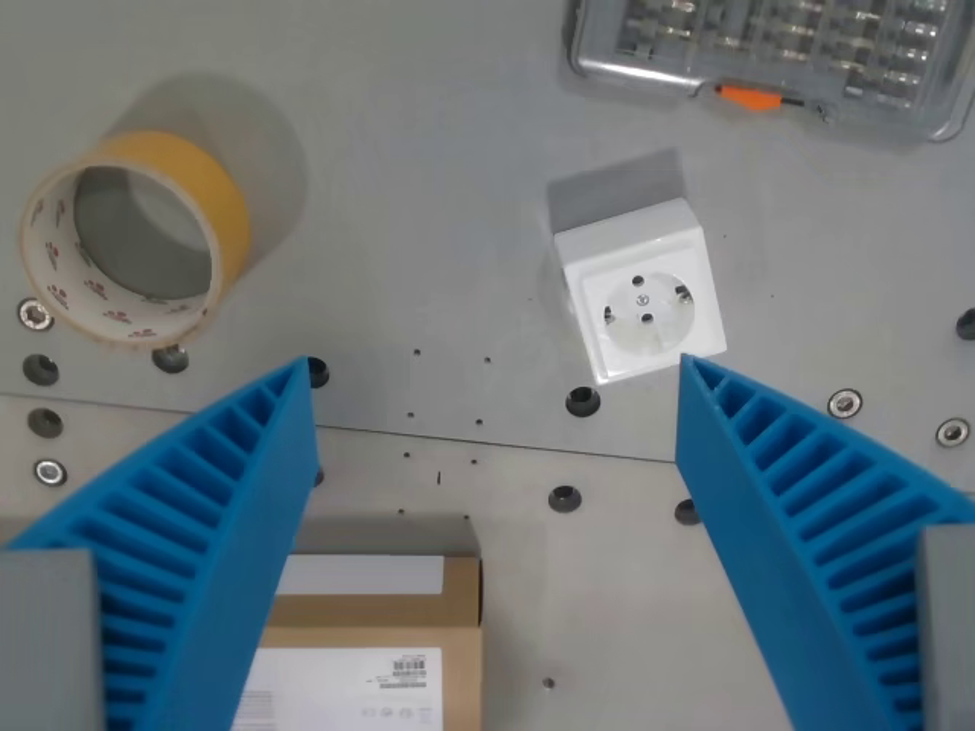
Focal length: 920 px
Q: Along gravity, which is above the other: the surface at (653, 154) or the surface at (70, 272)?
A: surface at (70, 272)
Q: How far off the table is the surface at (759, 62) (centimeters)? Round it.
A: 2
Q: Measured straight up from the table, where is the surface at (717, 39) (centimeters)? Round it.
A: 2
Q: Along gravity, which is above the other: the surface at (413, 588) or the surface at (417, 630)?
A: surface at (417, 630)
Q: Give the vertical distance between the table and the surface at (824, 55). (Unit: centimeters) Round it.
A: 2
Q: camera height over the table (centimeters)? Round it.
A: 42
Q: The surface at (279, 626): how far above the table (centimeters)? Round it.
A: 6
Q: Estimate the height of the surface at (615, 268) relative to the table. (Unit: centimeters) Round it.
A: 5
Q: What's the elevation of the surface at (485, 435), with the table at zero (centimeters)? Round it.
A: 0
